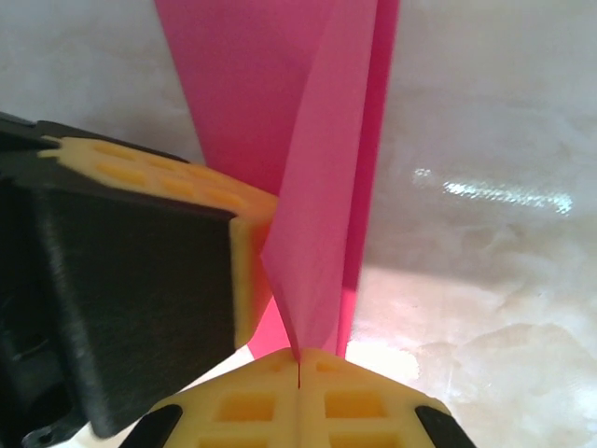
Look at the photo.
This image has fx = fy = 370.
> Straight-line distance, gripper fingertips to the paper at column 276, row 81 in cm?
8.1
